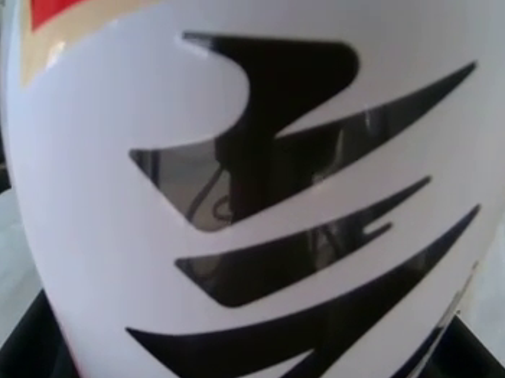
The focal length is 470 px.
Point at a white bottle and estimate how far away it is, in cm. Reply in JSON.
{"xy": [264, 143], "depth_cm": 5.0}
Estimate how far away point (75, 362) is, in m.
0.082
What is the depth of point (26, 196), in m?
0.062
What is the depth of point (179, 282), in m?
0.058
